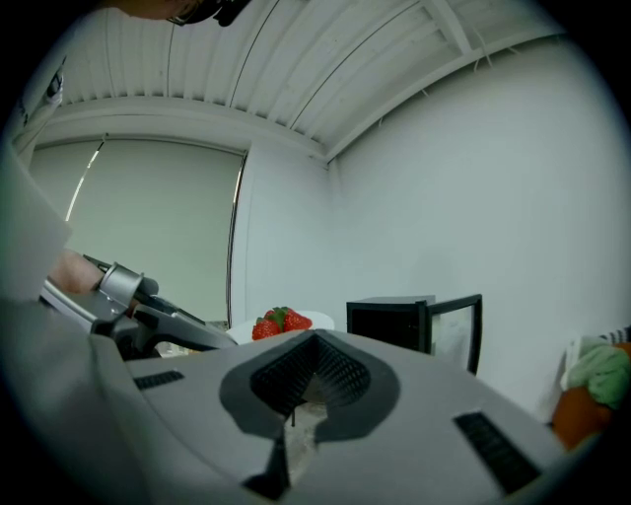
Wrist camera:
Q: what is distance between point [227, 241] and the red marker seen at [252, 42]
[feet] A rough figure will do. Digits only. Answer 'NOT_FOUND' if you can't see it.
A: NOT_FOUND
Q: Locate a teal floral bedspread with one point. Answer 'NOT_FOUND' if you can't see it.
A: NOT_FOUND
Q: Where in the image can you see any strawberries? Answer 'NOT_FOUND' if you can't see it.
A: [278, 323]
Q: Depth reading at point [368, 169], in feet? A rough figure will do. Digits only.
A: 5
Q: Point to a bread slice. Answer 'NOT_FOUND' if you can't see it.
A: NOT_FOUND
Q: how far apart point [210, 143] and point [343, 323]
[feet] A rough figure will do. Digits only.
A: 8
